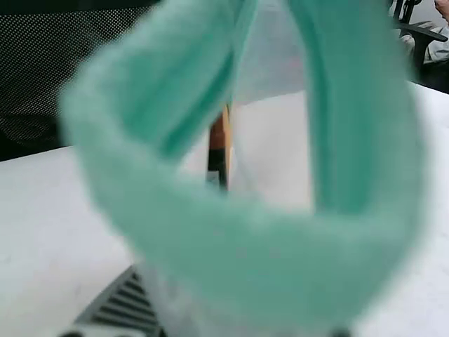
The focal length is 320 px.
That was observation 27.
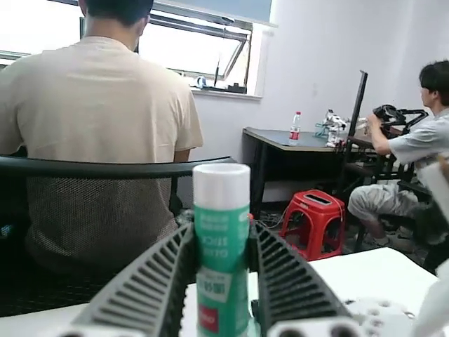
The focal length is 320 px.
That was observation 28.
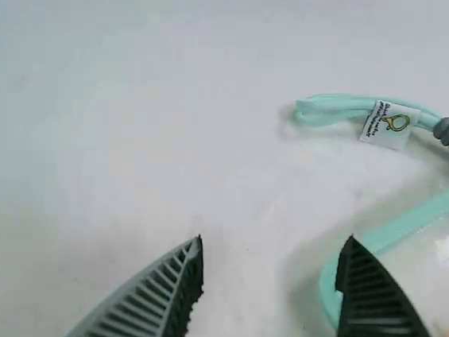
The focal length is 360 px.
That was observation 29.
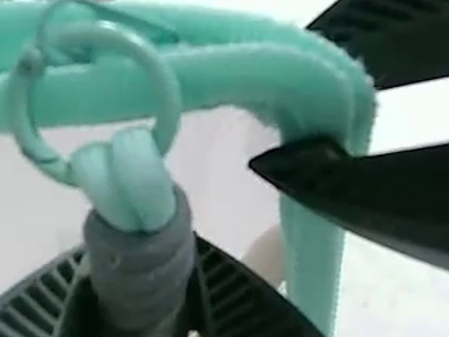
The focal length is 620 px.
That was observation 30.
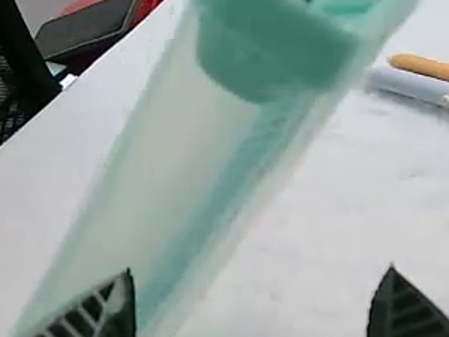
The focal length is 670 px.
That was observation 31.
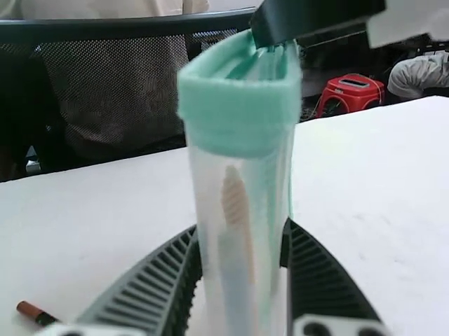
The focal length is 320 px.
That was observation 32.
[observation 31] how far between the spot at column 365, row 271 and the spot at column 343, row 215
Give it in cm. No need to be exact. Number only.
3

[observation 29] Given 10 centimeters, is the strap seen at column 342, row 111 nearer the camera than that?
No

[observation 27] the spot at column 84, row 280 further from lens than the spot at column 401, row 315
Yes

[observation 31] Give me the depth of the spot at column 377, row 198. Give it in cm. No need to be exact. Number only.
29

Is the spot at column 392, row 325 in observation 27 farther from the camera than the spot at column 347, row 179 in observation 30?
Yes

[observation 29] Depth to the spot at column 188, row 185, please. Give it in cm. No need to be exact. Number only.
23

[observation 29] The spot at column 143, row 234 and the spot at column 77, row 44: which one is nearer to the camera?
spot at column 143, row 234

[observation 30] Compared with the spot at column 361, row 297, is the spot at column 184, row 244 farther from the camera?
No

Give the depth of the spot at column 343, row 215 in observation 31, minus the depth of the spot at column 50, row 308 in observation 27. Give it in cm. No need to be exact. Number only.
5

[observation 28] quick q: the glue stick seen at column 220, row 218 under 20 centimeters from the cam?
Yes

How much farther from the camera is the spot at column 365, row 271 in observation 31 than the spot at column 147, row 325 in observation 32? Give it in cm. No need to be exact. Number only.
19

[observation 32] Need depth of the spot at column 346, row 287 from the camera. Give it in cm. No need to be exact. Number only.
9

